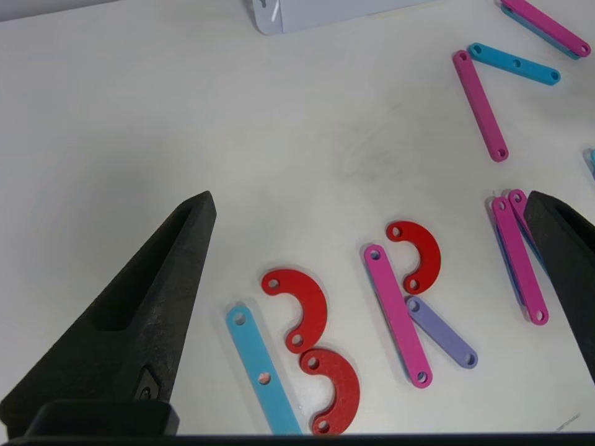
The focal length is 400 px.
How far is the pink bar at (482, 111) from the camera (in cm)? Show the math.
Actual size ≈ 13.0 cm
Endpoints: (458, 51), (502, 160)
Apparent size = sqrt((502 - 458)^2 + (160 - 51)^2) = 118 px
Distance from the camera = focal length * actual size / apparent size = 400 * 13.0 / 118 = 44.1 cm
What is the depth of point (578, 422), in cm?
38.2
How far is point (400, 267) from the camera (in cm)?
37.1
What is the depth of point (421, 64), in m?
0.426
